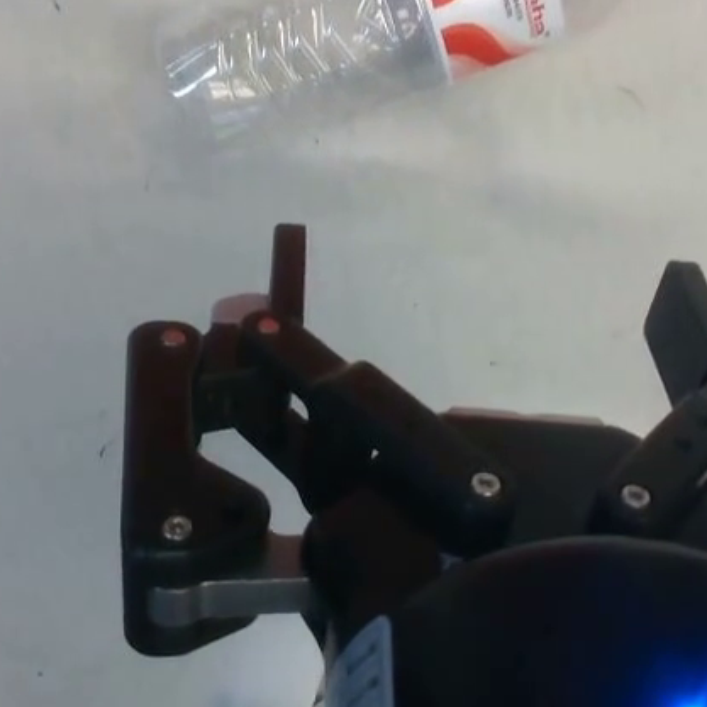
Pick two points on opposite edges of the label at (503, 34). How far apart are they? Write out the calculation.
Actual size ~ 4.8 cm
Edge pixels: (438, 34), (560, 34)
Size in pixels = 560 - 438 = 122 px
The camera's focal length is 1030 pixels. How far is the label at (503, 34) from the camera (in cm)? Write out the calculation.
Distance from the camera = focal length * actual size / size in pixels = 1030 * 4.8 / 122 = 40.5 cm
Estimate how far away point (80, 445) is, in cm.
58.6
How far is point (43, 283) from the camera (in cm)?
52.1
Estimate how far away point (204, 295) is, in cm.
53.1
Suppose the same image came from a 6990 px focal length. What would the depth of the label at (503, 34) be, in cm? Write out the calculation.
Distance from the camera = focal length * actual size / size in pixels = 6990 * 4.8 / 122 = 275.0 cm
